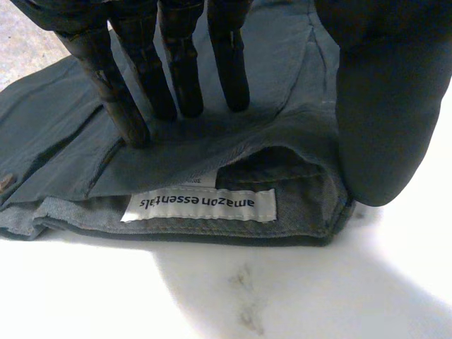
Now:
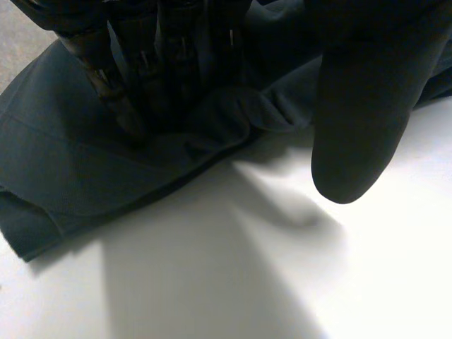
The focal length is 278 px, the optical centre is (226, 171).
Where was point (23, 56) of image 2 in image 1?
out of view
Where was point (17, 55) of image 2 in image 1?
out of view
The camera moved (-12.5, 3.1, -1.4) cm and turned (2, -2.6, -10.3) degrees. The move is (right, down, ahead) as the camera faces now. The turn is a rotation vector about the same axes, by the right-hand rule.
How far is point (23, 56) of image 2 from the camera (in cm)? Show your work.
Match in image 1: out of view, so can't triangulate
Depth by eye ≈ 53.8 cm
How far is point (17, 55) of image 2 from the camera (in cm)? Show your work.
Match in image 1: out of view, so can't triangulate
Depth by eye ≈ 53.4 cm
